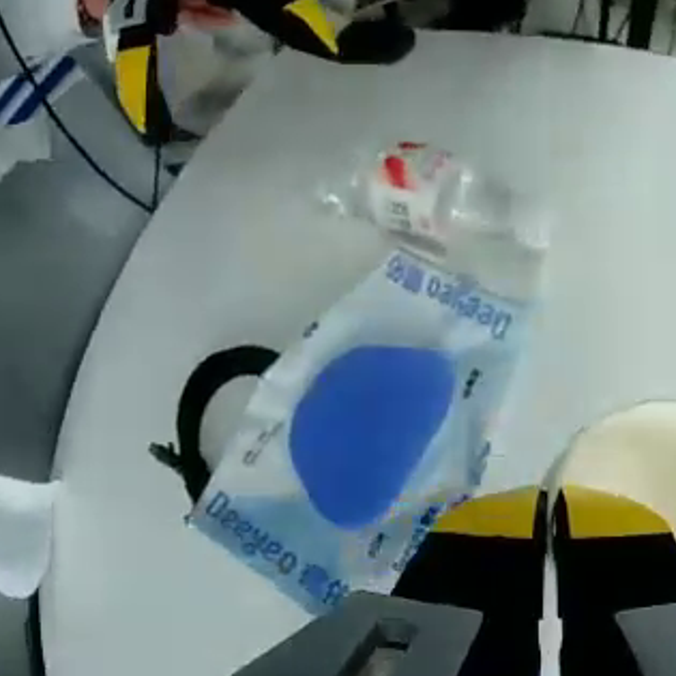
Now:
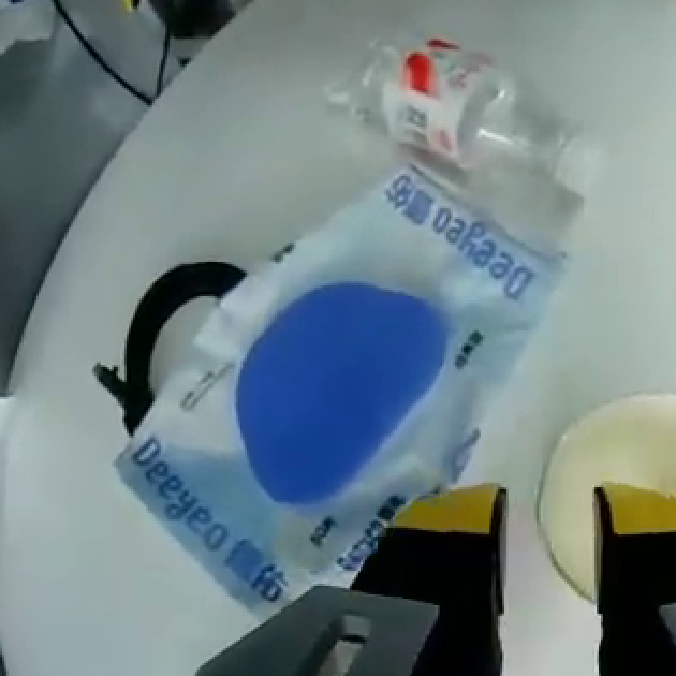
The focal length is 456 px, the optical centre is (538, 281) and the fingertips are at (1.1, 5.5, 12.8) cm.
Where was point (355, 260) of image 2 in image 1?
[369, 328]
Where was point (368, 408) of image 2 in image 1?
[397, 441]
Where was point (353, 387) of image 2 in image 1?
[385, 426]
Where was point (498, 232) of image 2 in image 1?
[480, 289]
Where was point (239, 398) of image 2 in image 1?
[292, 448]
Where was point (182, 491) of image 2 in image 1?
[254, 531]
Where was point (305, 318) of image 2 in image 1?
[337, 378]
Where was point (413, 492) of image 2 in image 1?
[445, 501]
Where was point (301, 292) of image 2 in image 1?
[330, 359]
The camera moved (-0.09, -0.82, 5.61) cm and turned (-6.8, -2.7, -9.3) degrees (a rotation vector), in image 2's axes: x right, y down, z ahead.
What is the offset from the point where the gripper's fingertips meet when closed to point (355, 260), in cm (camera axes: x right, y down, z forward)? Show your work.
Match in image 1: (369, 328)
Lens distortion: small
Corrected for the turn = (369, 328) rotated by (6.8, 2.7, 9.3) degrees = (392, 248)
Disparity in x = 392 − 355 = 37 px
Pixels from centre = 392 − 538 = -146 px
Depth = (focal length × move right − pixels from centre × move ahead) ÷ disparity = (456 × (-0.09) − (-146) × 5.61) ÷ 37 = (-41.04 − (-819.06)) ÷ 37 = 778.02 ÷ 37 = 21.0 cm
Right of the camera ≈ -9.0 cm
Down from the camera ≈ -1.0 cm
From the fingertips = (right, down, depth) − fingertips = (-9.0, -1.0, 21.0) − (1.1, 5.5, 12.8) = (-10.1, -6.5, 8.2) cm
Would the fingertips close on that exact spot? no
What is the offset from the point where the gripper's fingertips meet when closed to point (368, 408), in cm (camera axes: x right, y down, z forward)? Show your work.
Match in image 1: (397, 441)
Lens distortion: large, but it mostly cancels out here
Corrected for the turn = (397, 441) rotated by (6.8, 2.7, 9.3) degrees = (405, 359)
Disparity in y = 359 − 408 = -49 px
Pixels from centre = 359 − 281 = 78 px
Depth = (focal length × move down − pixels from centre × move ahead) ÷ disparity = (456 × (-0.82) − 78 × 5.61) ÷ (-49) = (-373.92 − 437.58) ÷ (-49) = -811.5 ÷ (-49) = 16.6 cm
Right of the camera ≈ -6.7 cm
Down from the camera ≈ 5.0 cm
From the fingertips = (right, down, depth) − fingertips = (-6.7, 5.0, 16.6) − (1.1, 5.5, 12.8) = (-7.8, -0.5, 3.8) cm
Would the fingertips close on that exact spot? no
